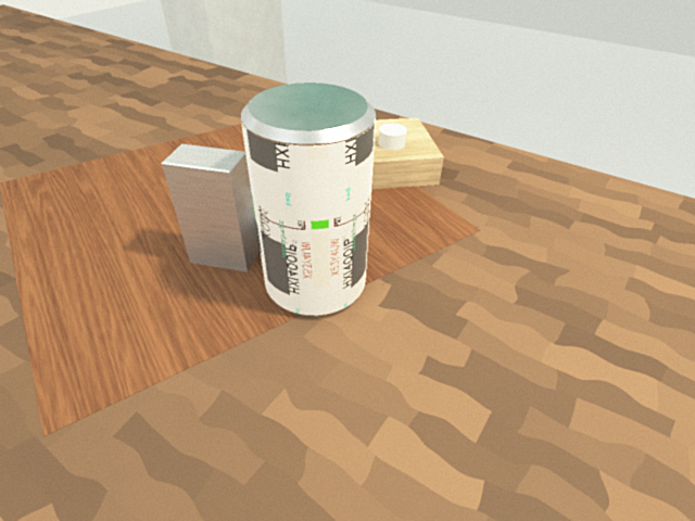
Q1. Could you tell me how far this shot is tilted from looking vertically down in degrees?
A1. 48°

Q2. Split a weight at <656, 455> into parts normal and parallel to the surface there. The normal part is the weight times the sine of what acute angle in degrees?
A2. 90°

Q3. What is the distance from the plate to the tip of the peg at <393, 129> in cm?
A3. 1.3 cm

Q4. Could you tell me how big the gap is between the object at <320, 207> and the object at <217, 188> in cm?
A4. 1.5 cm

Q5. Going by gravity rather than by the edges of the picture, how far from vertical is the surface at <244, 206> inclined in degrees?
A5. 0°

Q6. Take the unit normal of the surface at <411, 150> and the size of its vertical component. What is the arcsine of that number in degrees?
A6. 89°

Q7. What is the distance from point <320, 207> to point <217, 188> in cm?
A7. 7.8 cm

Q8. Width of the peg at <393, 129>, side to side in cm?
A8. 2.3 cm

